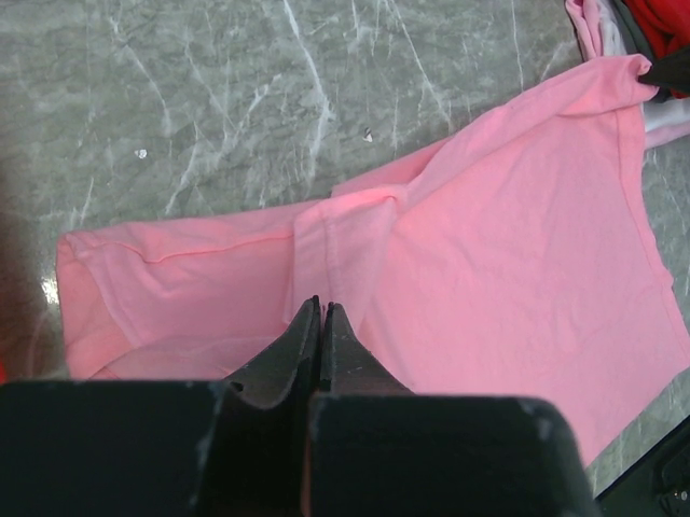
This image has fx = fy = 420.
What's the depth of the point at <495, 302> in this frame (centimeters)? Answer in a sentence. It's roughly 40.1 centimeters from the lens.
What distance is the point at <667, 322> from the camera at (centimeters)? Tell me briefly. 52.4 centimeters, roughly.
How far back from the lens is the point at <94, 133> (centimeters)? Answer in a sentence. The depth is 26.9 centimeters.
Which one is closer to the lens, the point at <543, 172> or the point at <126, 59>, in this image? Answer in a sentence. The point at <126, 59> is nearer.
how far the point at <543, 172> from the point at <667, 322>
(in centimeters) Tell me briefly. 27.0 centimeters
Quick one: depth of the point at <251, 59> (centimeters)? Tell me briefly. 31.9 centimeters.
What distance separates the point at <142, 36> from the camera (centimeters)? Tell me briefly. Somewhere near 28.7 centimeters.
